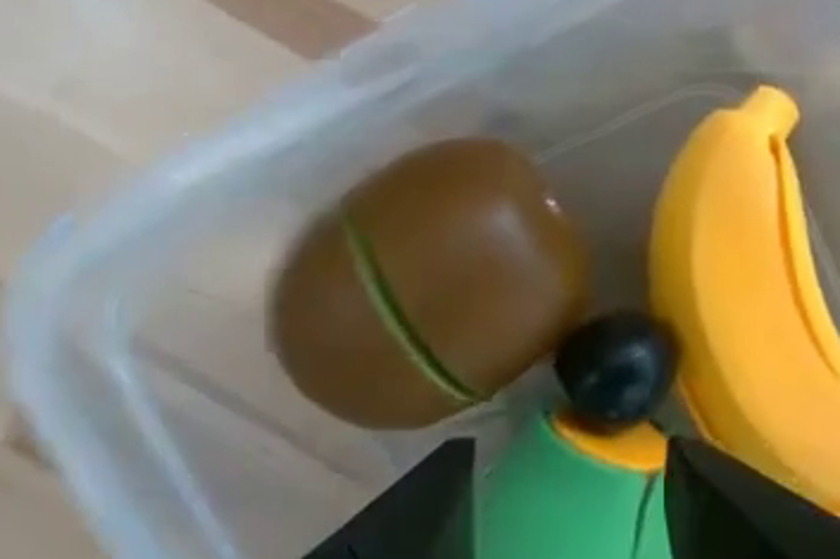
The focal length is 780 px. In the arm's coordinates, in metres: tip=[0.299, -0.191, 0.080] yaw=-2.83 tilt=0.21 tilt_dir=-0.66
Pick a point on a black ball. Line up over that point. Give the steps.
Black ball: at (617, 355)
Going straight down, the gripper lands at: (586, 388)
Error right in the picture ≈ 0.005 m
Error up in the picture ≈ 0.007 m
Picture right, in the arm's axes = (cos(yaw), sin(yaw)) = (cos(-2.83), sin(-2.83)) = (-0.952, -0.307)
Picture up, in the arm's axes = (-sin(yaw), cos(yaw)) = (0.307, -0.952)
Move = error right × picture right + error up × picture up = 0.005 × (-0.952, -0.307) + 0.007 × (0.307, -0.952) = (-0.003, -0.008) m
Target = tip + move = (0.299, -0.191) + (-0.003, -0.008) = (0.296, -0.199) m
Distance to move = √((-0.003)² + (-0.008)²) = 0.009 m
Lined up to begin with (within 0.02 m)? 0.009 < 0.02, so yes
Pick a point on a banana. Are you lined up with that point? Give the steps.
Banana: at (781, 398)
Going straight down, the gripper lands at: (586, 388)
Error right in the picture ≈ 0.039 m
Error up in the picture ≈ -0.003 m
Picture right, in the arm's axes = (cos(yaw), sin(yaw)) = (cos(-2.83), sin(-2.83)) = (-0.952, -0.307)
Picture up, in the arm's axes = (-sin(yaw), cos(yaw)) = (0.307, -0.952)
Move = error right × picture right + error up × picture up = 0.039 × (-0.952, -0.307) + (-0.003) × (0.307, -0.952) = (-0.038, -0.009) m
Target = tip + move = (0.299, -0.191) + (-0.038, -0.009) = (0.261, -0.200) m
Distance to move = √((-0.038)² + (-0.009)²) = 0.039 m
Lined up (within 0.02 m)? 0.039 ≥ 0.02, so no
